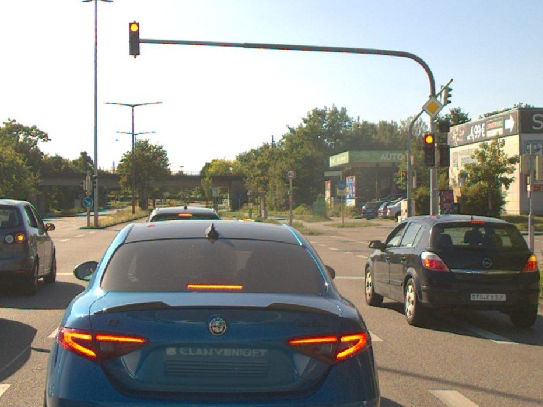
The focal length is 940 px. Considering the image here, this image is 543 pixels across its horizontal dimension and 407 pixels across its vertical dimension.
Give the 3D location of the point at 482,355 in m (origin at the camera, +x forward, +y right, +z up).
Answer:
(10.20, 2.25, -1.55)

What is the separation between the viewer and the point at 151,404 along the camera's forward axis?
4.51m

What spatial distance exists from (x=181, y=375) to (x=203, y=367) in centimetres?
16

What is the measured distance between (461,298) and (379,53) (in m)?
13.7

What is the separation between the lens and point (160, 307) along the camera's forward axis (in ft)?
14.8

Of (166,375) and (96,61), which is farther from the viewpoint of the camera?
(96,61)

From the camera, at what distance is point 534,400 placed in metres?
7.86

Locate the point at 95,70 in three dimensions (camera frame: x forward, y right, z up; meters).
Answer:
(60.68, -11.42, 8.22)

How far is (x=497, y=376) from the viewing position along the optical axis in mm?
8972

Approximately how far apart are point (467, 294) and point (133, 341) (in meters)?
8.30

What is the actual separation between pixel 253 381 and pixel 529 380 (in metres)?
4.90

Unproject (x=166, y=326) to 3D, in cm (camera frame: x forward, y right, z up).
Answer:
(453, -51, -57)

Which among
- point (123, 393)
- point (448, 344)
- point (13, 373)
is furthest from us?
point (448, 344)

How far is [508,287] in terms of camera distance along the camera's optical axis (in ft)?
40.2

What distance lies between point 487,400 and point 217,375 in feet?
12.7

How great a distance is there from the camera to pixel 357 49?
25.0 m

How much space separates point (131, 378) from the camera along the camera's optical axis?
456 cm

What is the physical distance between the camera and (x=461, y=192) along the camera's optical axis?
5668 cm

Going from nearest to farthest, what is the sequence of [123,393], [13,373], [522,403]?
[123,393]
[522,403]
[13,373]

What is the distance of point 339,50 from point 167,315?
2102 centimetres

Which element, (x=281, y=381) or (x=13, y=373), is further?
(x=13, y=373)

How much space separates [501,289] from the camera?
12393 mm

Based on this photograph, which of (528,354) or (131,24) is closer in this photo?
(528,354)
